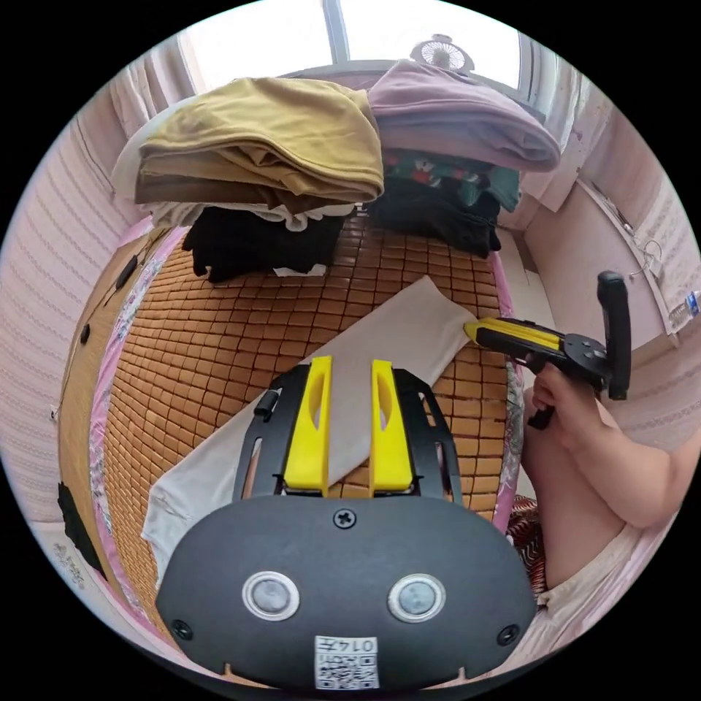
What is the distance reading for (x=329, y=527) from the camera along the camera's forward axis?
0.043 m

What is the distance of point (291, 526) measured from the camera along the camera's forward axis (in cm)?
4.2

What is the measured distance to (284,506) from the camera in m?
0.047

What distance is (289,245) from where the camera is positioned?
266 mm

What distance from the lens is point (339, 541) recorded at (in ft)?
0.130

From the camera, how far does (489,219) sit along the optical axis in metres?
0.253

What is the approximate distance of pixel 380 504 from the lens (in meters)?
0.049

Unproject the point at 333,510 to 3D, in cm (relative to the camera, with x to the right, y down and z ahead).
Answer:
(-0.6, 4.2, 4.7)

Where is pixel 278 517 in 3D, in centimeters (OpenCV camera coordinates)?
(-2.1, 4.4, 4.4)

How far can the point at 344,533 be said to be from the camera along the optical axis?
42 millimetres

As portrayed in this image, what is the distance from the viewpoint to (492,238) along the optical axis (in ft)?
0.953

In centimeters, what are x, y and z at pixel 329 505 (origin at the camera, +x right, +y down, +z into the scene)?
(-0.7, 4.1, 4.8)
